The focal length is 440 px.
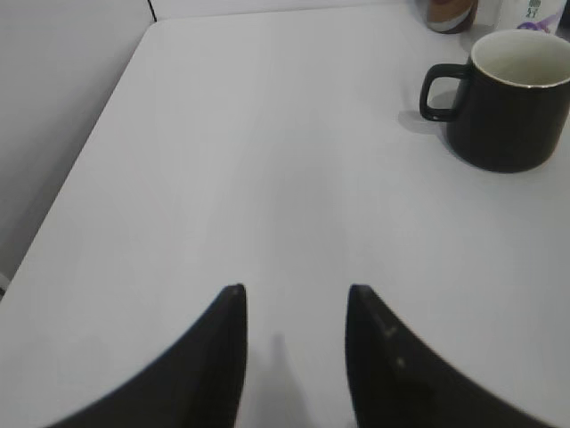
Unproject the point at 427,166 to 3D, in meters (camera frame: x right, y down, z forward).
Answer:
(0.125, -0.029, 0.388)

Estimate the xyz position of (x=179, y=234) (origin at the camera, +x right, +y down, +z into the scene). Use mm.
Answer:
(-88, 29, 364)

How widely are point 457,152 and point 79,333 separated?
0.338 meters

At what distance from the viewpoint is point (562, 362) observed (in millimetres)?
267

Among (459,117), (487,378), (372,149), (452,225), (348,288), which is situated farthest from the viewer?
(372,149)

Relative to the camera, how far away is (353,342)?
0.107 m

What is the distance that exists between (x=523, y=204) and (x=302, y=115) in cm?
22.1

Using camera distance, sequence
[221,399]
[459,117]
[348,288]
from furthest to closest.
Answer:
[459,117], [348,288], [221,399]

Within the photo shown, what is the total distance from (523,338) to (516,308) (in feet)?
0.069

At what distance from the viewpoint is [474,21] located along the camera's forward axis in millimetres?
535

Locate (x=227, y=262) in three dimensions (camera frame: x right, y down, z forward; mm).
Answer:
(-45, 49, 340)

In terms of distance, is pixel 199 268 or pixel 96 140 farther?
pixel 96 140

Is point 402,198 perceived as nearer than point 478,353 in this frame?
No

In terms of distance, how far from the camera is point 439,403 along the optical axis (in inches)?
2.63

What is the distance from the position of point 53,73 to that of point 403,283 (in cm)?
40.7

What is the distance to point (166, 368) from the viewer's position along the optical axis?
78mm

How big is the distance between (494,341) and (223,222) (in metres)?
0.216

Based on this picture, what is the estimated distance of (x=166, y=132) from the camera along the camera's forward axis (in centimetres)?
45.7

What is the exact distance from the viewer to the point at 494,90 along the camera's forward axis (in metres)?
0.332

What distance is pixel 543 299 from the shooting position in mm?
295

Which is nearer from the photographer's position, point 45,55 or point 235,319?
point 235,319

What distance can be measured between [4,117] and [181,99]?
0.170 metres

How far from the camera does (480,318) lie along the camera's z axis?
0.291 m
